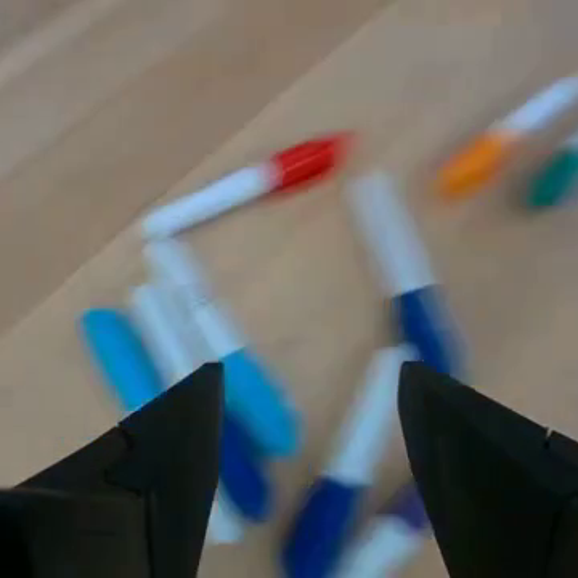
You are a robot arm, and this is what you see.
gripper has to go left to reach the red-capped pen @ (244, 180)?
yes

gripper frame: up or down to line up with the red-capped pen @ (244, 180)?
Move the gripper up.

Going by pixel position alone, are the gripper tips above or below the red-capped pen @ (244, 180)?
In the image, the gripper tips are below the red-capped pen @ (244, 180).

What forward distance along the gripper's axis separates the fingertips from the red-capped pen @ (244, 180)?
The red-capped pen @ (244, 180) is 11cm ahead.

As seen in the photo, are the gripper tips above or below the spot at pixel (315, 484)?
In the photo, the gripper tips are above the spot at pixel (315, 484).

